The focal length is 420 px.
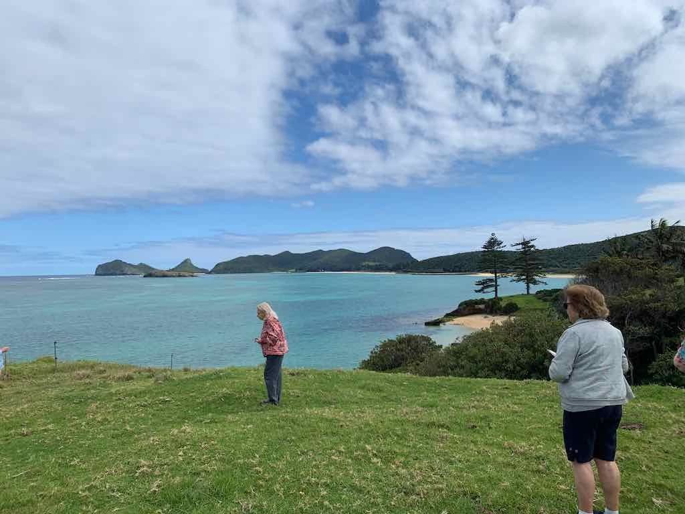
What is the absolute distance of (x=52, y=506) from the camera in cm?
478

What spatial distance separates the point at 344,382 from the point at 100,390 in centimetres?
669

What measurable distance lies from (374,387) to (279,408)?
323 cm

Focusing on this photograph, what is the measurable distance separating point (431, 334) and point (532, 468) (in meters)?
42.1

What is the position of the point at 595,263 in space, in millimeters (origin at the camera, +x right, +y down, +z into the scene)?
(25245, 635, 41938)

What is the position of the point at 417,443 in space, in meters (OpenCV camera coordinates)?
(1.15, 2.86, 6.45)

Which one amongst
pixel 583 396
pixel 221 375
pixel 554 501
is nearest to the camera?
pixel 583 396

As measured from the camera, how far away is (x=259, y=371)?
13.3 m

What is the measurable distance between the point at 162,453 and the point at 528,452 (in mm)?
5281

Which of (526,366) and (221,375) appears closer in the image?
(221,375)

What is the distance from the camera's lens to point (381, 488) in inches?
196

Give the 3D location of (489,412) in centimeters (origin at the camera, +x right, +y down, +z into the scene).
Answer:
(287, 304, 820)

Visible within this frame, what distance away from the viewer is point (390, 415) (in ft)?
26.8

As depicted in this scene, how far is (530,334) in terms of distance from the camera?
18.8 meters

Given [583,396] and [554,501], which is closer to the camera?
[583,396]

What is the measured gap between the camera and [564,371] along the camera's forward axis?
375cm

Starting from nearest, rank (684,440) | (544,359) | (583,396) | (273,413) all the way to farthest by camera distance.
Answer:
(583,396) < (684,440) < (273,413) < (544,359)

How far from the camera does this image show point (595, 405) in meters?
3.69

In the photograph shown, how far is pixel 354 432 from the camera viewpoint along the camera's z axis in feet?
22.9

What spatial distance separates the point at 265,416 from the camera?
8094 mm

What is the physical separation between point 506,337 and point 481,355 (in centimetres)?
188

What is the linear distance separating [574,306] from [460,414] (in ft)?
16.3

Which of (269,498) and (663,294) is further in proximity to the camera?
(663,294)
